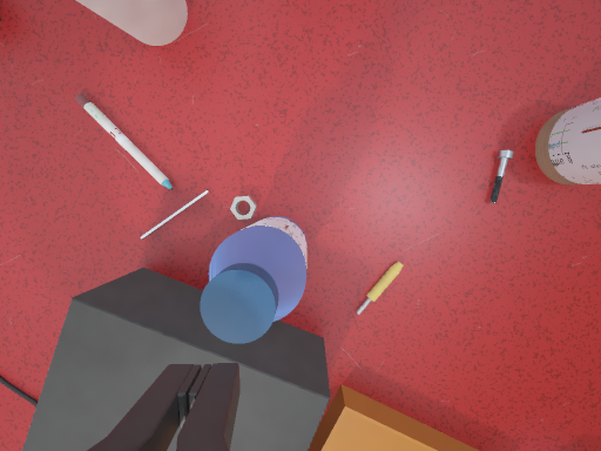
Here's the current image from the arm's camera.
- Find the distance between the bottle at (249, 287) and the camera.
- 0.122 m
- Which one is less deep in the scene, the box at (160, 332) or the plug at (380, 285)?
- the box
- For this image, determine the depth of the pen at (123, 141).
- 0.263 m
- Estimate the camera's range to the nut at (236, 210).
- 0.265 m
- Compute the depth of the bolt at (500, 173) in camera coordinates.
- 0.257 m
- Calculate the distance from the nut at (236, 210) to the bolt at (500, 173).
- 0.222 m
